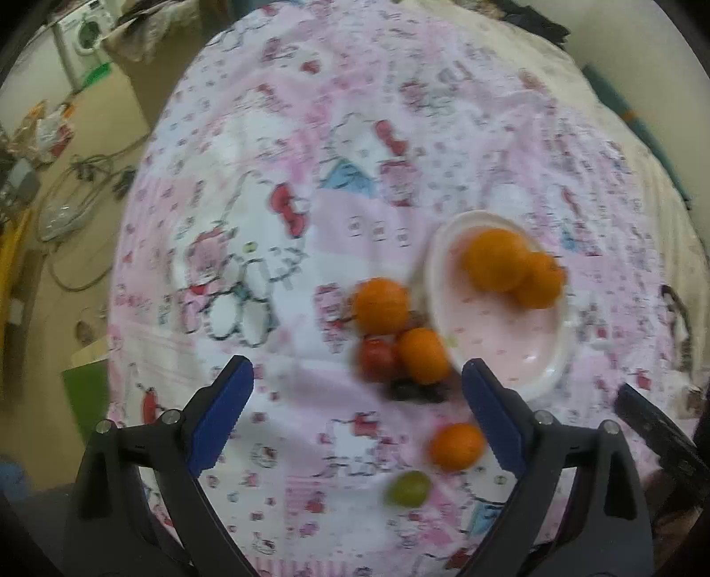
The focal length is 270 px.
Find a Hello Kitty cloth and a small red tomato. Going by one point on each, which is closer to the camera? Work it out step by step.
Hello Kitty cloth: pixel (311, 149), depth ≈ 24.2 cm
Small red tomato: pixel (378, 357), depth ≈ 19.0 cm
Comparison: 19.0 < 24.2
Answer: small red tomato
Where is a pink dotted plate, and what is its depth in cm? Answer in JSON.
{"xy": [526, 349], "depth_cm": 24.4}
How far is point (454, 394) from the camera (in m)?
0.214
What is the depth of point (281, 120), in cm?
23.9
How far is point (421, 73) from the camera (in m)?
0.330
